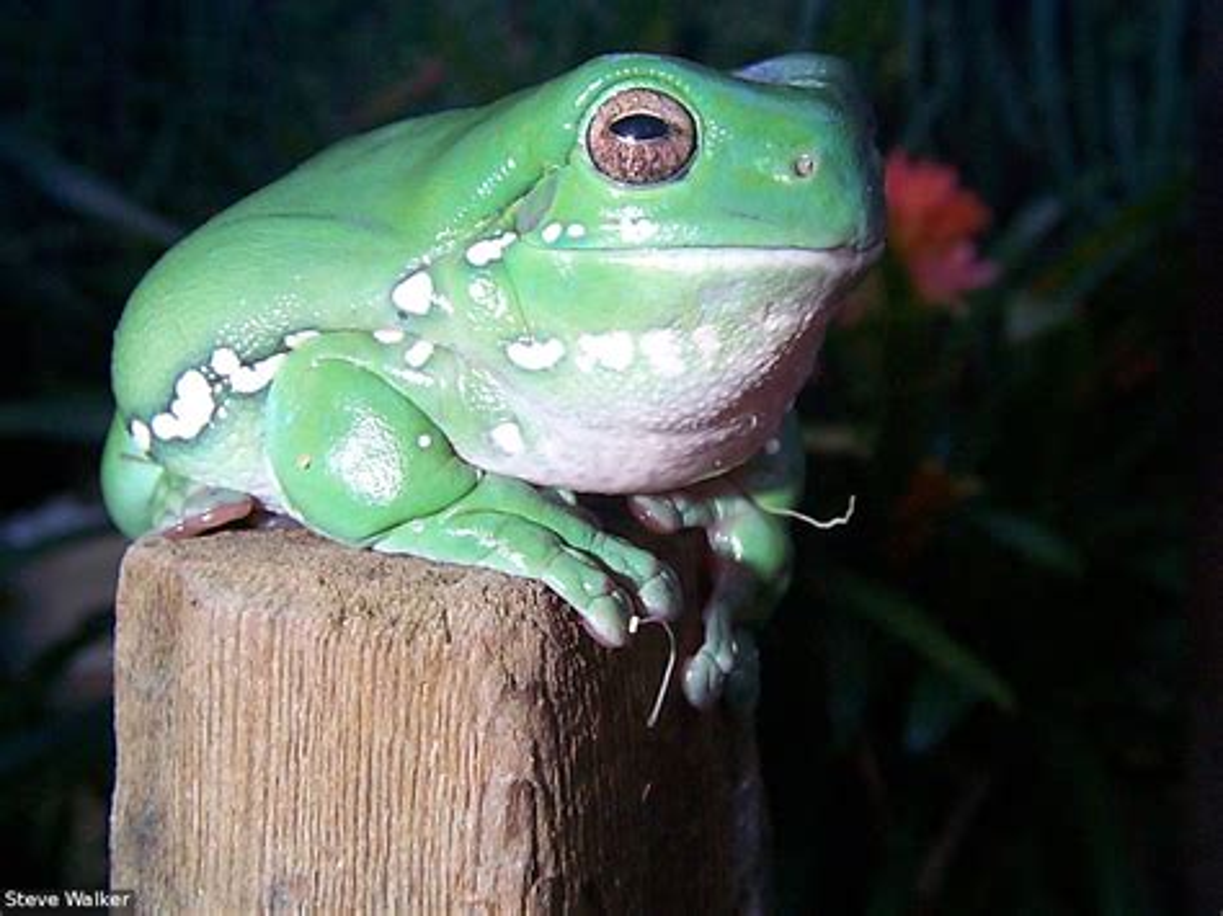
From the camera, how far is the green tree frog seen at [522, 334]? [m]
0.226 meters
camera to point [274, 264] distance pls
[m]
0.236 meters
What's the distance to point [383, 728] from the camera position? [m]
0.213 meters
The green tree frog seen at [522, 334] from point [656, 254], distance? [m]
0.017 meters
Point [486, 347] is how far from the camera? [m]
0.229 meters
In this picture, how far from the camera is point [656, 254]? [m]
0.218 meters
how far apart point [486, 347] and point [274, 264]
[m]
0.024 meters
